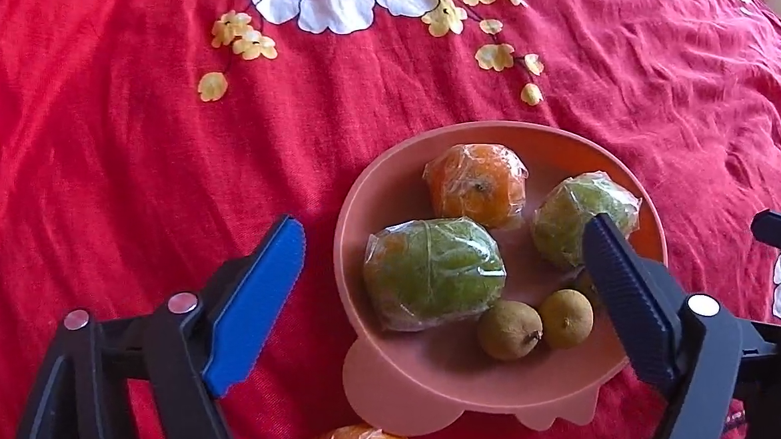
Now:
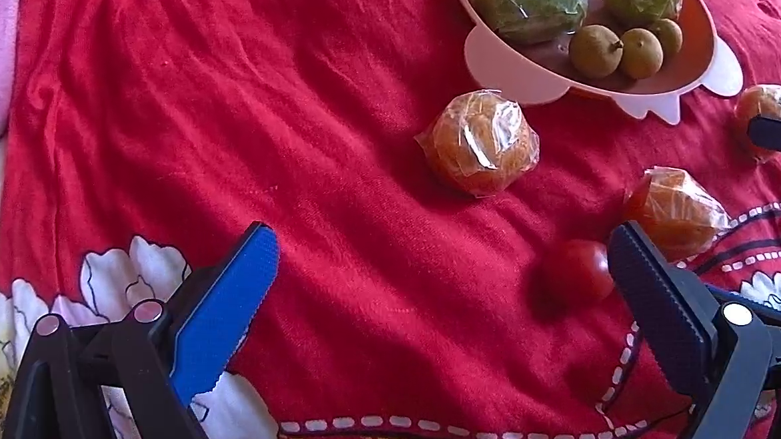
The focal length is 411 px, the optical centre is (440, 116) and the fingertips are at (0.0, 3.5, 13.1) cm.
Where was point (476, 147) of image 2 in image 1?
out of view
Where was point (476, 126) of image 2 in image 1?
out of view
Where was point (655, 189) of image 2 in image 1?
out of view
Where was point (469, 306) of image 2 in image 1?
out of view
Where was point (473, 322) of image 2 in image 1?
out of view
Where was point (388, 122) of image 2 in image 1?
[269, 435]
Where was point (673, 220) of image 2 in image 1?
out of view
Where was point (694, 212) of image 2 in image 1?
out of view
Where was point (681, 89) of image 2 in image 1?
[602, 378]
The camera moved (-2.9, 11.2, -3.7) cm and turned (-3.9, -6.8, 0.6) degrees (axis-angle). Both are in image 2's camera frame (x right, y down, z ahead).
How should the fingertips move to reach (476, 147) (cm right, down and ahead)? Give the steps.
Match in image 1: out of view, so can't triangulate
Estimated depth ≈ 13.8 cm
Right of the camera = (x - centre x) * depth / focal length = (476 - 440) * 13.8 / 411 = 1.2 cm
Down from the camera = (y - centre y) * depth / focal length = (147 - 116) * 13.8 / 411 = 1.0 cm
From the fingertips = (right, down, depth) - fingertips = (1.2, 1.0, 13.8) - (0.0, 3.5, 13.1) = (1.2, -2.5, 0.7) cm
Between the fingers? no
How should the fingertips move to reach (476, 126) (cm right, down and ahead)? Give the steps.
Match in image 1: out of view, so can't triangulate
Estimated depth ≈ 14.0 cm
Right of the camera = (x - centre x) * depth / focal length = (476 - 440) * 14.0 / 411 = 1.2 cm
Down from the camera = (y - centre y) * depth / focal length = (126 - 116) * 14.0 / 411 = 0.3 cm
From the fingertips = (right, down, depth) - fingertips = (1.2, 0.3, 14.0) - (0.0, 3.5, 13.1) = (1.2, -3.2, 0.9) cm
Between the fingers? no
